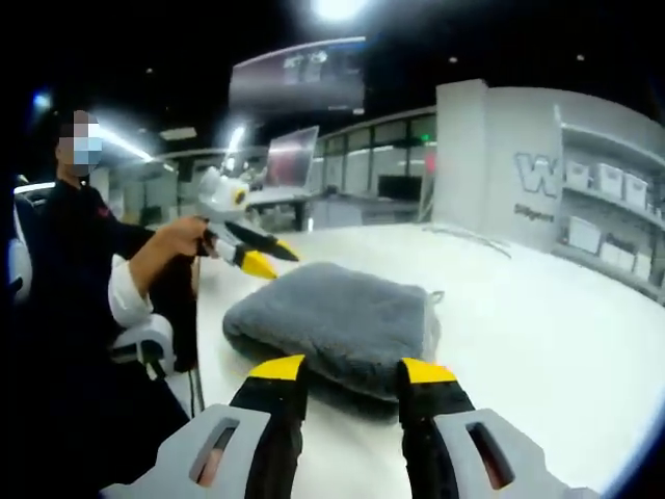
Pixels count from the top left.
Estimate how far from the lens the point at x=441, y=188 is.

2.56 m

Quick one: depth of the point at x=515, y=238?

2.07 m

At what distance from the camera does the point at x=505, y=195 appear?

2.09 m

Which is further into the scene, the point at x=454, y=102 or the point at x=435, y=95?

the point at x=435, y=95

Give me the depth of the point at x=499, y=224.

2.22 m

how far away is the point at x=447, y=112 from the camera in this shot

2.21 m

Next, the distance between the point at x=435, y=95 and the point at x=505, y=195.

1.93 m

